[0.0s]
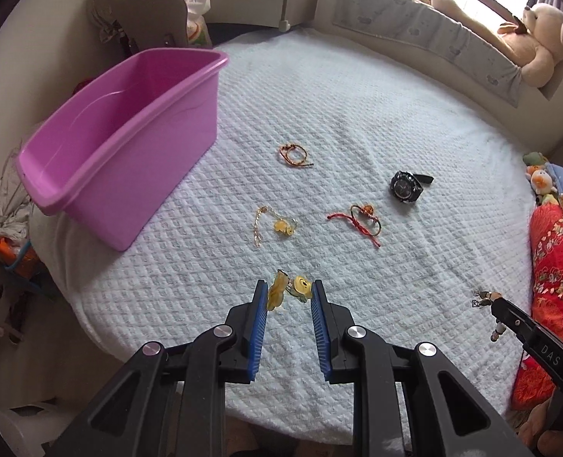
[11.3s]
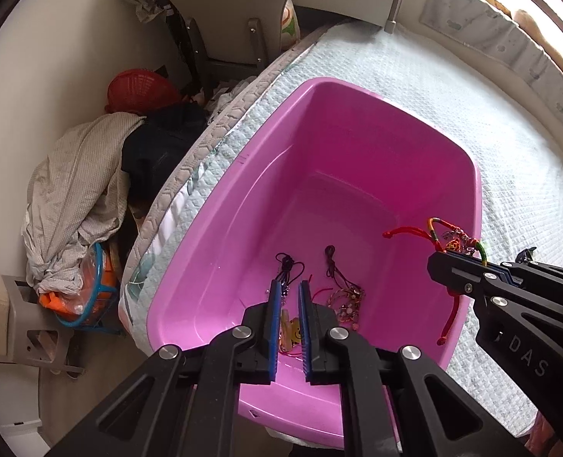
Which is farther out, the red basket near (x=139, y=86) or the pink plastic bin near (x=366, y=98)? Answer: red basket
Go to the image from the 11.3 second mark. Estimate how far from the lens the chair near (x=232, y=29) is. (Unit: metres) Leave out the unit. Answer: 0.542
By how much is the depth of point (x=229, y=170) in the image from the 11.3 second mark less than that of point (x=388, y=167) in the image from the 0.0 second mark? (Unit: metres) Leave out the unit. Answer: 0.266
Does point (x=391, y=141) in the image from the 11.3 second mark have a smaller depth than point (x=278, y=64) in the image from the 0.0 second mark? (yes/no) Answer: Yes
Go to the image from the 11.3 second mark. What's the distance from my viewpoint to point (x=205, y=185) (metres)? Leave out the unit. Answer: 0.393
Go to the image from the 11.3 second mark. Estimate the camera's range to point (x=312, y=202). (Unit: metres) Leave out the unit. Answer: 0.392
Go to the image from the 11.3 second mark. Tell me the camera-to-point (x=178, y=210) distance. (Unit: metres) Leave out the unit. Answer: 0.382
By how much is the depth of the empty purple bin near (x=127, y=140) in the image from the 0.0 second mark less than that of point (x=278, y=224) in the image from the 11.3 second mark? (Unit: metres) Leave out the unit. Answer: 0.159
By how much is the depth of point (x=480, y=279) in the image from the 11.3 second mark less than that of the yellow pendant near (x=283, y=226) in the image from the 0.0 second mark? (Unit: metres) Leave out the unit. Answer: 0.286
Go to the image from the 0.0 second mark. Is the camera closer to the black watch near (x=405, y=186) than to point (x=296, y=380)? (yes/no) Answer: No
